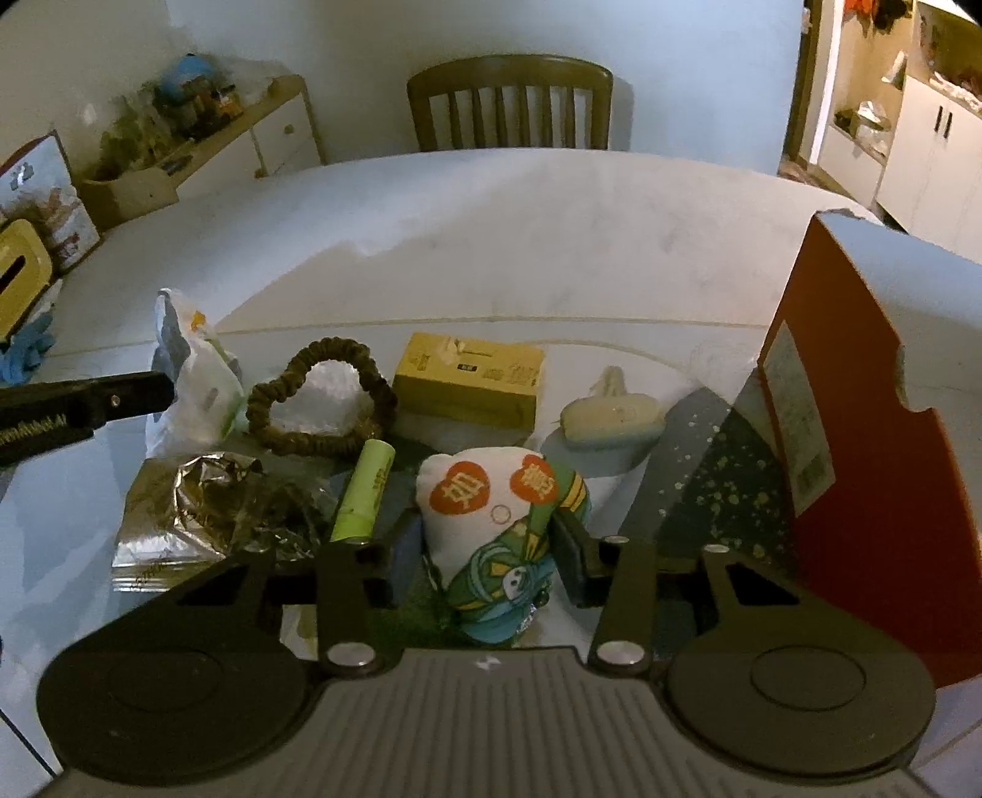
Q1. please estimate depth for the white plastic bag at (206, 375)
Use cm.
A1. about 19.4 cm

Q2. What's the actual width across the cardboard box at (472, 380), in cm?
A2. about 4.2 cm

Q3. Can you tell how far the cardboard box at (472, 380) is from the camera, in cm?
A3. about 21.5 cm

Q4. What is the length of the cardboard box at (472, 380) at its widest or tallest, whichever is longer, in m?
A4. about 0.069 m

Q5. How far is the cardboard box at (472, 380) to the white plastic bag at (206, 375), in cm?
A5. about 13.2 cm

